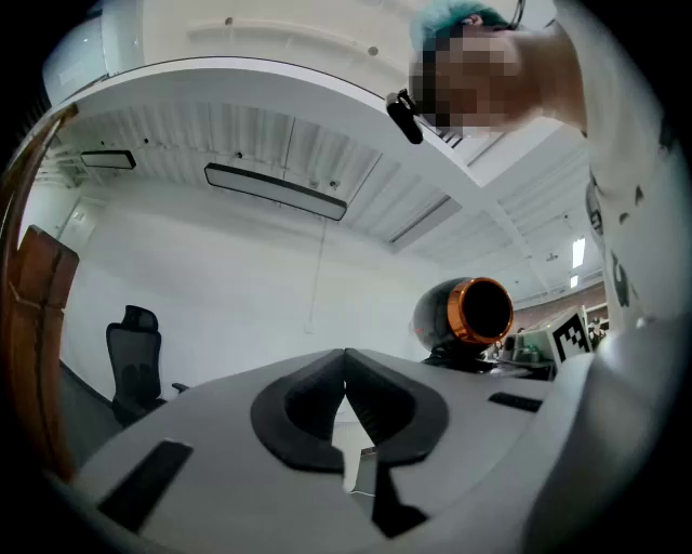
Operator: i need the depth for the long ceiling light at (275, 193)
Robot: Around 1.09 meters
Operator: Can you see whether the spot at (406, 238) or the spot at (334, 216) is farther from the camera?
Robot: The spot at (406, 238)
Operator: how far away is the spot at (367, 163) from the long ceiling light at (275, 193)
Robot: Around 0.76 meters
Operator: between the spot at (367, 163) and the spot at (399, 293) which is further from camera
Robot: The spot at (399, 293)
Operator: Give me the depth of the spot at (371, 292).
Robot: Around 1.85 meters
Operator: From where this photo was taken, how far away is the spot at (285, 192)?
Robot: Around 1.08 meters
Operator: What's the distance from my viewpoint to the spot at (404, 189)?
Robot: Around 1.37 meters
